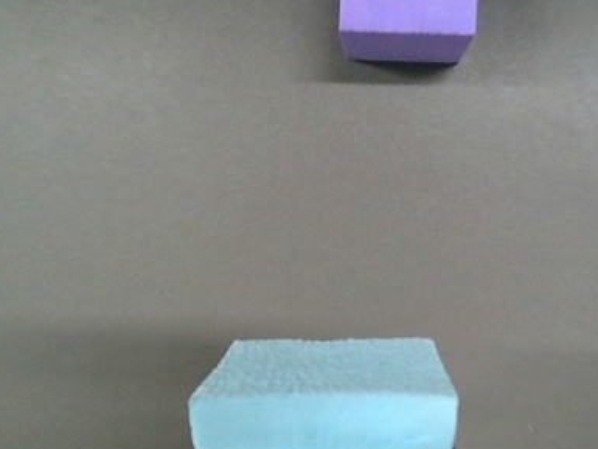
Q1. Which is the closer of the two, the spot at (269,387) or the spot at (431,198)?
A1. spot at (269,387)

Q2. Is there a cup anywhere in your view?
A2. No, there is no cup in view.

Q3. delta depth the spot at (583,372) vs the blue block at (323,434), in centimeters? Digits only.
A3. 20.2

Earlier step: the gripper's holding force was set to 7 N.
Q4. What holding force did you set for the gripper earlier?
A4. 7 N

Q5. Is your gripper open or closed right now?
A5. I can't tell, because no gripper fingers are clearly visible in this view.

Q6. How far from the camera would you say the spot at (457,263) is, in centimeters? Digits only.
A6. 33.3

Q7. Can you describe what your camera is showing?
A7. A plain grey surface with a purple block at the top edge and a light blue, rough-topped block at the bottom edge, both partly cut off.

